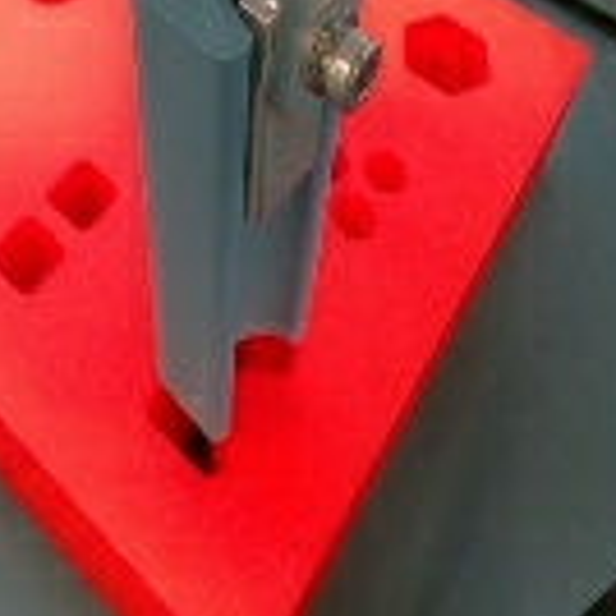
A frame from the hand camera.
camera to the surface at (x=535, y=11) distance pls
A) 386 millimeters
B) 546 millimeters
A

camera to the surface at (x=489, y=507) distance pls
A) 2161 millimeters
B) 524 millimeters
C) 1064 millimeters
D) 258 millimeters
D

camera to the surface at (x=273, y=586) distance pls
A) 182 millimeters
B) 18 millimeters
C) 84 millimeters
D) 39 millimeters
A

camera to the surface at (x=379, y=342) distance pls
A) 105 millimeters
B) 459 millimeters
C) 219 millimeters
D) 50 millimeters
C

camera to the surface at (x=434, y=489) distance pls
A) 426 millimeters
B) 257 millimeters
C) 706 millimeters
B

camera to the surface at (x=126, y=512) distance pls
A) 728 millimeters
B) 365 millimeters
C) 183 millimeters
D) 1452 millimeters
C

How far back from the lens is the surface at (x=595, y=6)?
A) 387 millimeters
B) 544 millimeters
A

